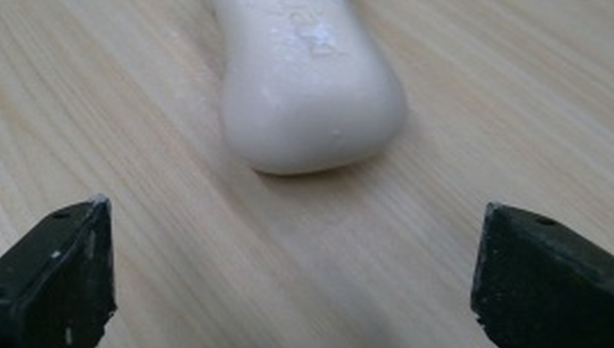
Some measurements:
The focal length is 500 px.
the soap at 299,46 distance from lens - 13.1 centimetres
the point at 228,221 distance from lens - 14.1 centimetres
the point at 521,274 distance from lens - 8.6 centimetres
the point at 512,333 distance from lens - 8.8 centimetres
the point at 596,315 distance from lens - 7.1 centimetres
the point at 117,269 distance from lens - 13.2 centimetres
